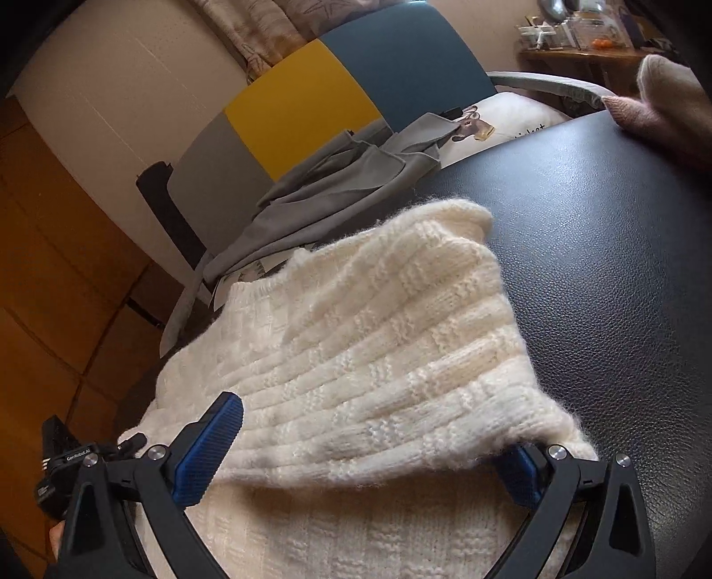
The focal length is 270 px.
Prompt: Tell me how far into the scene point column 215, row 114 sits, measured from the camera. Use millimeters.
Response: Approximately 769 mm.

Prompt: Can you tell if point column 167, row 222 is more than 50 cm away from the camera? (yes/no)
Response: Yes.

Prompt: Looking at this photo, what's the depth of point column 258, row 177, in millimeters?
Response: About 737 mm.

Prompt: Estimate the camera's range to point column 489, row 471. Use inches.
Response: Roughly 3.2 in.

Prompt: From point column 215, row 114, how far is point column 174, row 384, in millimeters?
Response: Roughly 1047 mm.

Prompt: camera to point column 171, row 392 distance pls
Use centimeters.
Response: Its depth is about 30.1 cm.

